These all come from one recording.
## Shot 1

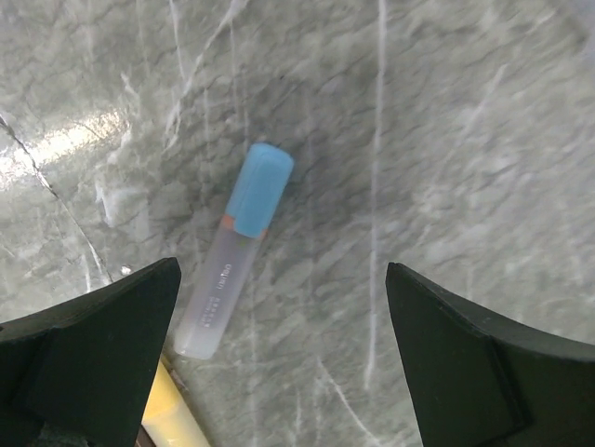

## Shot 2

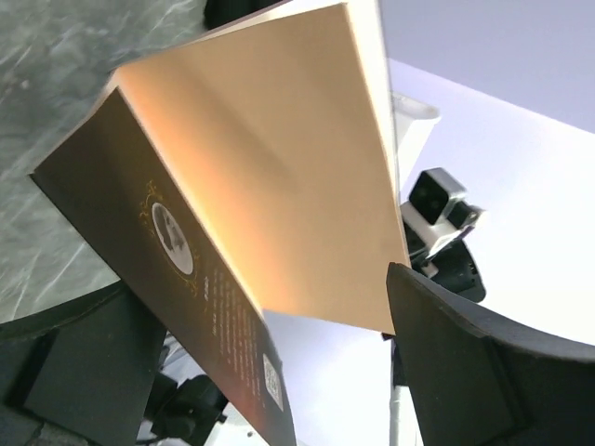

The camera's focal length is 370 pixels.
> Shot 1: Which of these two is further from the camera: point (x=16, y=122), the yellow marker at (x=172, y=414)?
the yellow marker at (x=172, y=414)
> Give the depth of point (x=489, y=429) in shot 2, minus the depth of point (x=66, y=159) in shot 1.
-93 millimetres
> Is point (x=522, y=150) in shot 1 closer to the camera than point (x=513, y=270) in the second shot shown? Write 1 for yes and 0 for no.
1
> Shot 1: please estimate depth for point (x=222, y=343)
210 millimetres
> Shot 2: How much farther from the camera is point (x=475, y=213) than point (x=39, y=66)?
111 millimetres
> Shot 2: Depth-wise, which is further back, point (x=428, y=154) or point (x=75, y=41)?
point (x=428, y=154)
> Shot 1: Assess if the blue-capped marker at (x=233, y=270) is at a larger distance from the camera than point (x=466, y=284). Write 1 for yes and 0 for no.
0
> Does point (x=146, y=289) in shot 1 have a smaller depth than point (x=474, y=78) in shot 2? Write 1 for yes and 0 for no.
1
